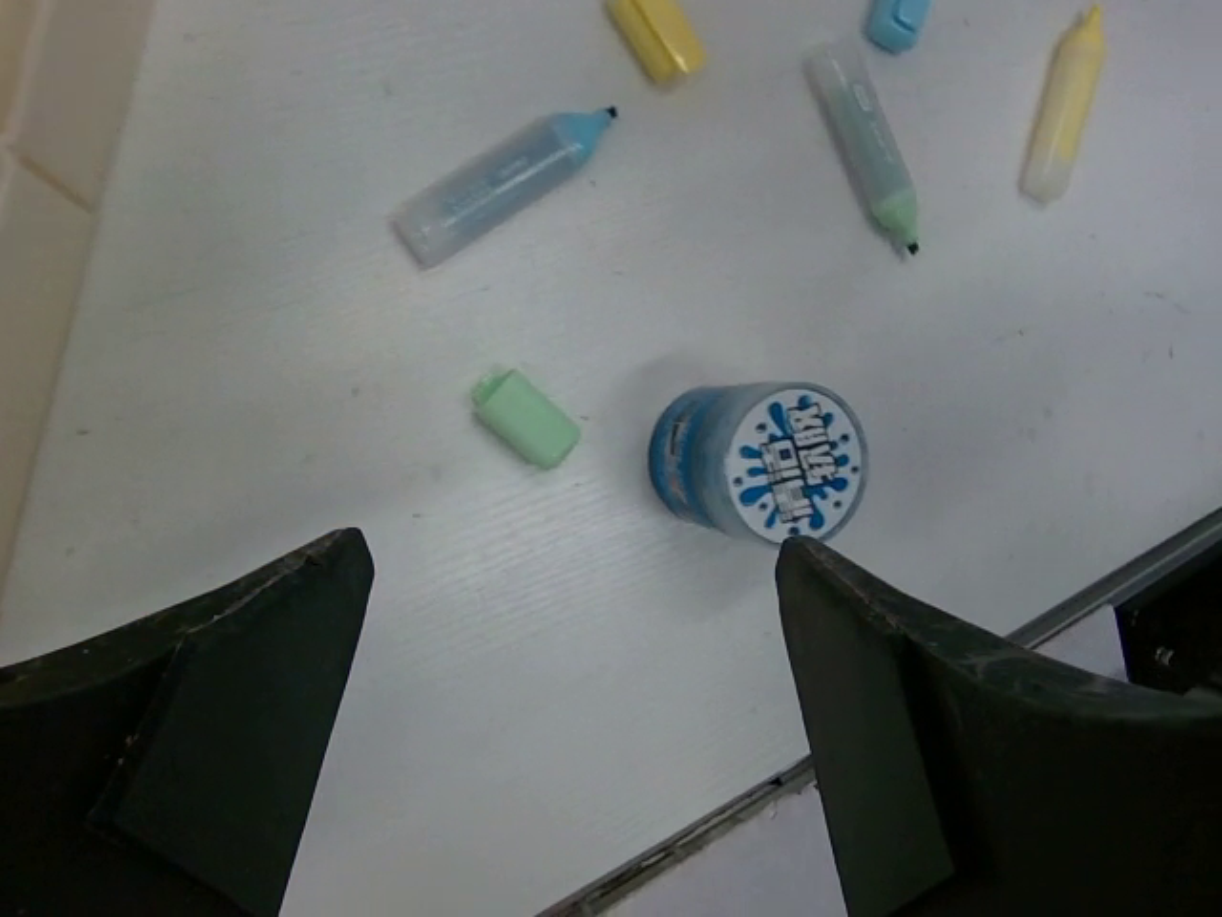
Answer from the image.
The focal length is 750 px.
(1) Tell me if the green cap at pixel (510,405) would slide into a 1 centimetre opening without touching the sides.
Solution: No.
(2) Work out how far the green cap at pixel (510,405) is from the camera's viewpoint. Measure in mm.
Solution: Approx. 296 millimetres.
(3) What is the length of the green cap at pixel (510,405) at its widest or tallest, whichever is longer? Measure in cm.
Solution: Approx. 4.6 centimetres.
